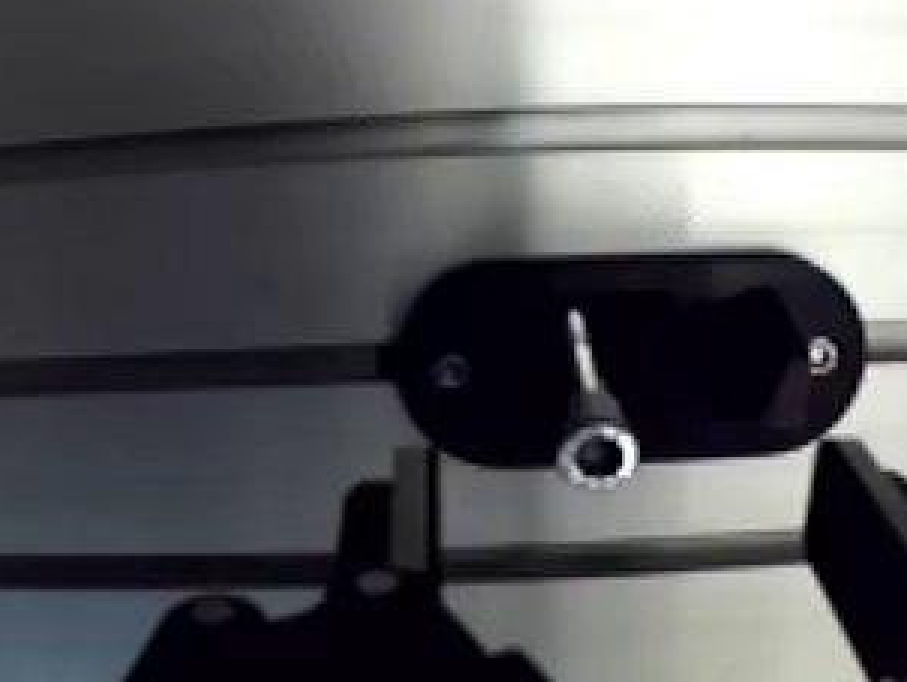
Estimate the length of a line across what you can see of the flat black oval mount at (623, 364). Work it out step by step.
Physical size: about 10.8 cm
Edges: (382, 372), (866, 357)
Apparent size = sqrt((866 - 382)^2 + (372 - 357)^2) = 484 px
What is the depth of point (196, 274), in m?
0.253
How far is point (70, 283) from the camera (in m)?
0.254
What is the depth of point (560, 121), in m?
0.248
